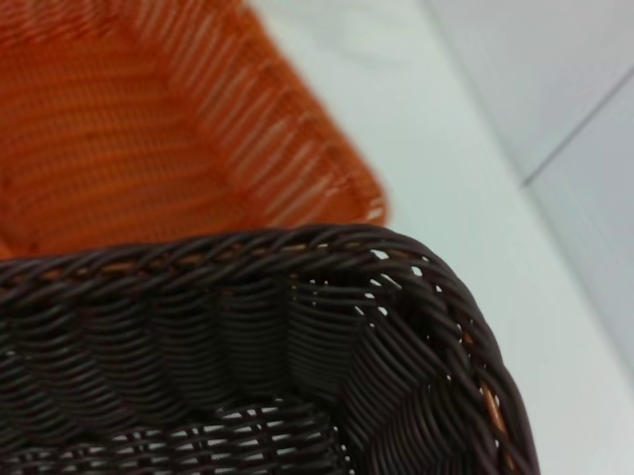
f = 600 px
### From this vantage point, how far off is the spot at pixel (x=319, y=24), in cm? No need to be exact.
56 centimeters

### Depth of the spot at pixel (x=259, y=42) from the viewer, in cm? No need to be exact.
36 centimeters

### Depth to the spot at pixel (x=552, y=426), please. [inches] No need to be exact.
16 inches

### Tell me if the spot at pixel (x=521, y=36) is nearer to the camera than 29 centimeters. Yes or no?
no

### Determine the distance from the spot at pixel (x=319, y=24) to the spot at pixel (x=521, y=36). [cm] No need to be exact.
18 centimeters

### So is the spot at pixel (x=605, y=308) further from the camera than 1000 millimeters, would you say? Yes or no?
no

